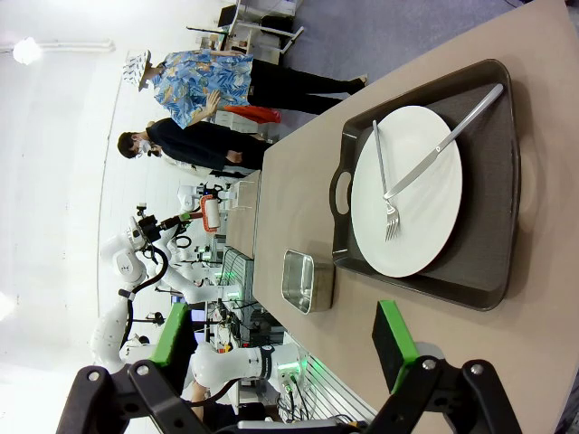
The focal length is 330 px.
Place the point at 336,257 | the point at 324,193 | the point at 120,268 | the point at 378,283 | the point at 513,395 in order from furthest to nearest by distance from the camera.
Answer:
the point at 120,268, the point at 324,193, the point at 336,257, the point at 378,283, the point at 513,395

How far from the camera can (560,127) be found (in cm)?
24.8

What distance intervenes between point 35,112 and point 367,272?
17.532 ft

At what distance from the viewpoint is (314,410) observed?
39.89 inches

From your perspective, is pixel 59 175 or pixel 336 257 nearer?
pixel 336 257

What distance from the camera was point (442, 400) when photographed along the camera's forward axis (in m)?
0.088

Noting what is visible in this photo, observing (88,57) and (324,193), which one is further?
(88,57)

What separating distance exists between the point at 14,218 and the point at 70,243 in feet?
3.414

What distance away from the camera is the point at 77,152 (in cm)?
399.4

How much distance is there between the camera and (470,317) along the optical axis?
1.156 ft

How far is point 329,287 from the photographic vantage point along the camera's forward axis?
2.207 feet

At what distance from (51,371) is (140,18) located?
5446 millimetres

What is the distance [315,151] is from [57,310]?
4.881m

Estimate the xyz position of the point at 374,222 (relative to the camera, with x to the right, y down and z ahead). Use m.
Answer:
(0.141, -0.001, 0.540)

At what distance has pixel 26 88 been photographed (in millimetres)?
3548

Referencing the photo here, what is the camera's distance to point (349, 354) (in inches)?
23.57

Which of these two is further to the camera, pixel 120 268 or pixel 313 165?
pixel 120 268

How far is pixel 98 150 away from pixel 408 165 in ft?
15.770

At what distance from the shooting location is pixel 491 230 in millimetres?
331

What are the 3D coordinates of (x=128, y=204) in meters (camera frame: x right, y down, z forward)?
(-2.321, -0.273, 4.331)

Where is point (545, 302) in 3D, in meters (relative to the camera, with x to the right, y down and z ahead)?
(0.261, 0.081, 0.257)

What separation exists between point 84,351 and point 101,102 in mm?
3749

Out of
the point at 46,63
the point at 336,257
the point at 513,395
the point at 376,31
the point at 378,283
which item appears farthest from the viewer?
the point at 46,63
